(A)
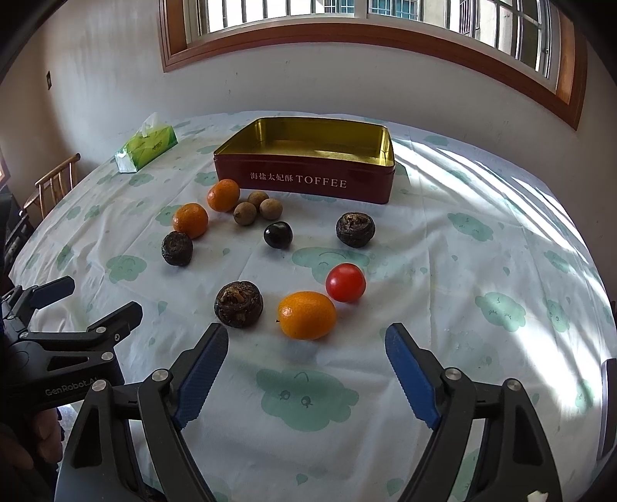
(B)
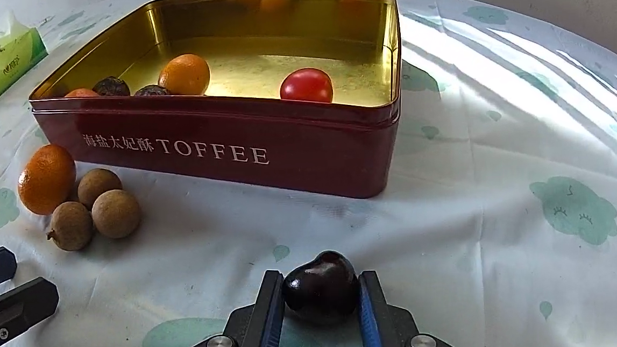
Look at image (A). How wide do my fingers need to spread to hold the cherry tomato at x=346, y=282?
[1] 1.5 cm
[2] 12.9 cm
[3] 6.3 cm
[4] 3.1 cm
4
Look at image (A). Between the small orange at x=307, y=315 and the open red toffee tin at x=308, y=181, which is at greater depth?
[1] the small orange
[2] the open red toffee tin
2
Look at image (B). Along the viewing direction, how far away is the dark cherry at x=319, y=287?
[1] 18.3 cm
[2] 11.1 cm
2
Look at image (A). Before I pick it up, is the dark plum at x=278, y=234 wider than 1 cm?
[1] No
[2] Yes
2
